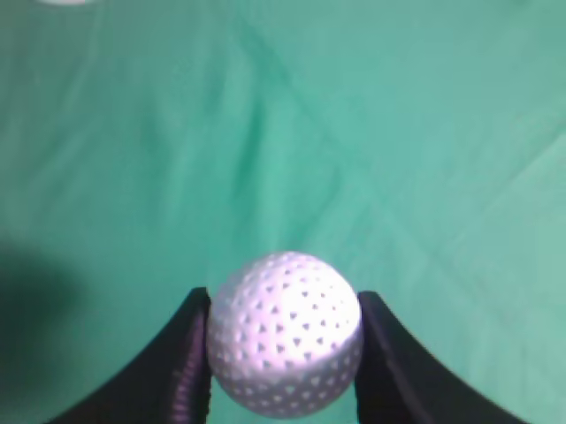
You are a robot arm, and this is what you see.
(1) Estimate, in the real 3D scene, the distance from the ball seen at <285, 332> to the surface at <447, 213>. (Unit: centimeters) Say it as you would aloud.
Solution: Twenty-four centimetres.
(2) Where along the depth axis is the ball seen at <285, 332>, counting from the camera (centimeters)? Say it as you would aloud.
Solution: Nine centimetres.
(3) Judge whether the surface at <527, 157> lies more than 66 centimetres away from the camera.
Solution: Nope.
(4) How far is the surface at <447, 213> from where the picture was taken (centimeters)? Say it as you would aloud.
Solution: Thirty centimetres.
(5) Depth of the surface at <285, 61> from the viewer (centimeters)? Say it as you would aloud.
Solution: Thirty-four centimetres.
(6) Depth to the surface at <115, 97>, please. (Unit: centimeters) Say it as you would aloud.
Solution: Thirty-four centimetres.
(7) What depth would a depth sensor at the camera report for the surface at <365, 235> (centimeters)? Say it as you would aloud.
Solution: Thirty centimetres.
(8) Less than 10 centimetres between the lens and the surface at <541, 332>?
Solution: Nope.
